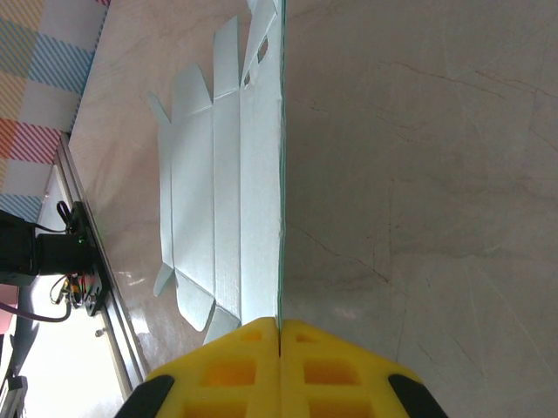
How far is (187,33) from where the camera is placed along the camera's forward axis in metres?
0.376

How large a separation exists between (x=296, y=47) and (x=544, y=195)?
19.1 cm

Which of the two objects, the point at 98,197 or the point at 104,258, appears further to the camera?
the point at 98,197

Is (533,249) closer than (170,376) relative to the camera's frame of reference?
No

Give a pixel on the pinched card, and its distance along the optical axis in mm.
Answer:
(227,174), 256 mm

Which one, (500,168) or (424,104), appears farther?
(424,104)

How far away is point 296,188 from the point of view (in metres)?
0.249

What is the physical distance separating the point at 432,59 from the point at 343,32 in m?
0.069

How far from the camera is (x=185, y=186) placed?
1.049 ft

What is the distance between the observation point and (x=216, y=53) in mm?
317

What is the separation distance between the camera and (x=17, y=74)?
60.0cm

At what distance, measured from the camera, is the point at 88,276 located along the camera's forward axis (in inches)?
20.08

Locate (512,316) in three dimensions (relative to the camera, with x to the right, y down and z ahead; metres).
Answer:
(0.107, 0.048, 0.153)

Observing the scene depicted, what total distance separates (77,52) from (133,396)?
0.737 meters

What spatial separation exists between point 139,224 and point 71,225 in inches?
8.51

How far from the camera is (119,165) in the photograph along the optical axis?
48.2cm

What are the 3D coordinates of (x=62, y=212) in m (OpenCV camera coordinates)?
(-0.358, 0.003, 0.572)

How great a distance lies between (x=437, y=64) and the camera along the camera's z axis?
185 mm
